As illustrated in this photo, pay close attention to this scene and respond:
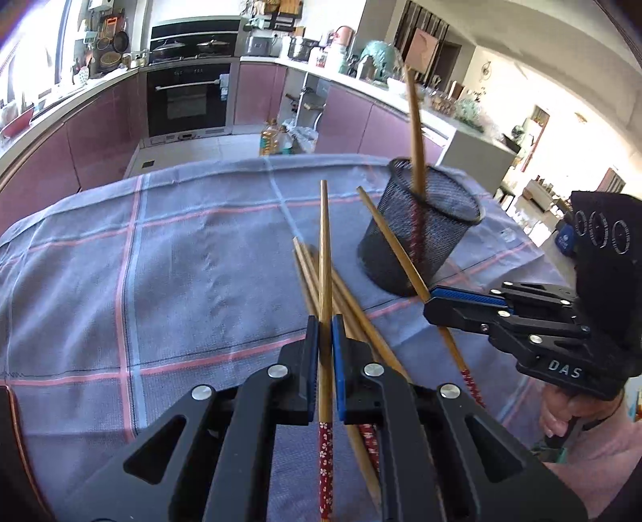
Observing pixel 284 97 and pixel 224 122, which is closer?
pixel 284 97

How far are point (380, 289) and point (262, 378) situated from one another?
0.161 meters

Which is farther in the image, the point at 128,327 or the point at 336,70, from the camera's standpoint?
the point at 336,70

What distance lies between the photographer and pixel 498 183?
0.934m

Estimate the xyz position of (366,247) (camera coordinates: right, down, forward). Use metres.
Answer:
(0.039, -0.011, 0.224)

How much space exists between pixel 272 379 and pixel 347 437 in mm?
95

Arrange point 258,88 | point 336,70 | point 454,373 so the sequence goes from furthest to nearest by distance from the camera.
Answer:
point 258,88, point 336,70, point 454,373

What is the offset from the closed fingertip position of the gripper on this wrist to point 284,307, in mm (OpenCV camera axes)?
(-29, 2, 53)

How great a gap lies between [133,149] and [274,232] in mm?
2135

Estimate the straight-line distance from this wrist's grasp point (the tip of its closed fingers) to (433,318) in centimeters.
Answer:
6.8

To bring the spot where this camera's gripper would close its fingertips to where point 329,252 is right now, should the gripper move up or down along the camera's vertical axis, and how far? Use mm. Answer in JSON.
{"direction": "up", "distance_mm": 39}

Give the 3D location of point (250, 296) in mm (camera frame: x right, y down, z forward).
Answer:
(-56, 28, 182)

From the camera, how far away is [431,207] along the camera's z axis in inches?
5.89

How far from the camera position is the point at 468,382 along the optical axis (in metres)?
0.150

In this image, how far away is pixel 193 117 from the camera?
171.9 cm

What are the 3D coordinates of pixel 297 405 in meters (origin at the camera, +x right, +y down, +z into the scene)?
(-0.008, 0.045, 0.067)

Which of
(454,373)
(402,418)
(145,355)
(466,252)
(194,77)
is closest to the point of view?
(402,418)

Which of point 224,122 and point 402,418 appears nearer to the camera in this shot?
point 402,418

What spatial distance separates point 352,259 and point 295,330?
0.309 ft

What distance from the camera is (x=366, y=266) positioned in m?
0.224

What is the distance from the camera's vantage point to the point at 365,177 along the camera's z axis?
0.341 m

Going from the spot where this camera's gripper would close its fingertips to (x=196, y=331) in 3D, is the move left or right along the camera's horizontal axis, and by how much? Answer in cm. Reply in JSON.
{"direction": "left", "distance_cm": 8.8}

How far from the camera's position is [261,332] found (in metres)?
0.165

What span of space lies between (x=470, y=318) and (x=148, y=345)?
0.206 meters

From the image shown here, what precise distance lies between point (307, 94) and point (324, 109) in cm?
33.1

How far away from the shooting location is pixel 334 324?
11.0 centimetres

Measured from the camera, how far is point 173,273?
0.571 ft
